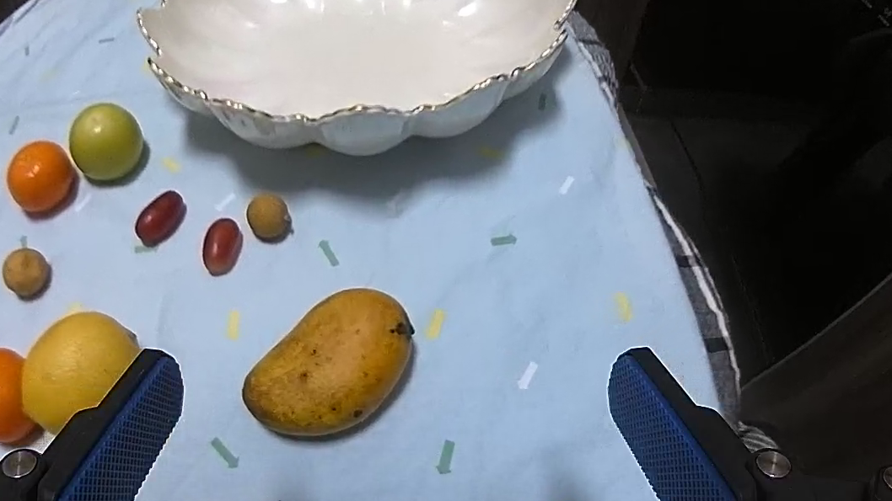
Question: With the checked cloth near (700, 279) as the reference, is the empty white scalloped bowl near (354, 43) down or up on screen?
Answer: up

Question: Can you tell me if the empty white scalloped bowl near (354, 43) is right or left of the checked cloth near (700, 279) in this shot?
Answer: left

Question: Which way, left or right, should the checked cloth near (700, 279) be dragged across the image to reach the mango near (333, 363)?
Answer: left

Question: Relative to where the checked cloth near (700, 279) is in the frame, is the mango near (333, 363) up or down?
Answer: down

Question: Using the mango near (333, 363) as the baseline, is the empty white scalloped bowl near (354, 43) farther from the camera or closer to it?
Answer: farther

